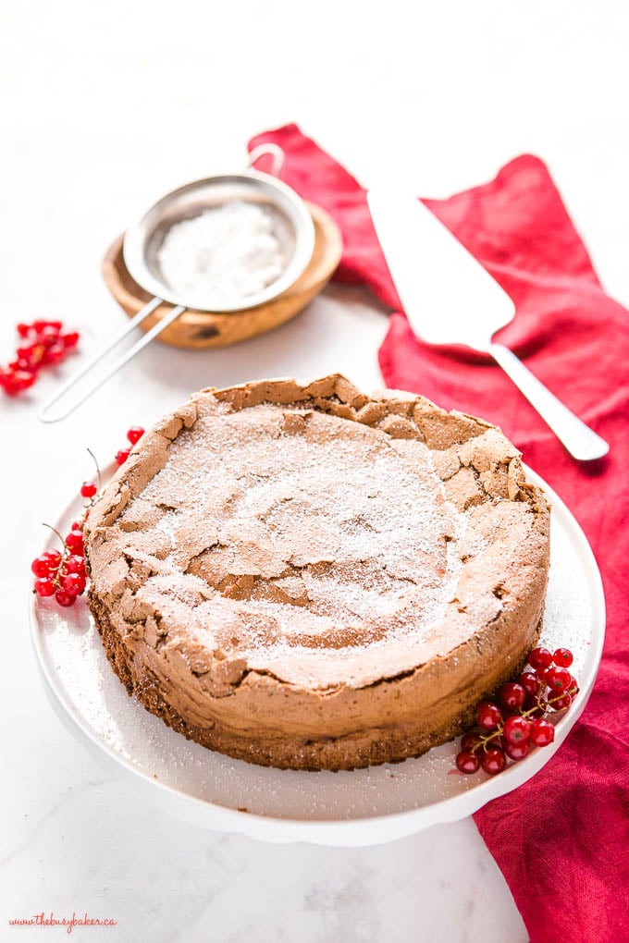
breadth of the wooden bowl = 12 cm
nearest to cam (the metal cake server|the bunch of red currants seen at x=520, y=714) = The bunch of red currants
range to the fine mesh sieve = 82 cm
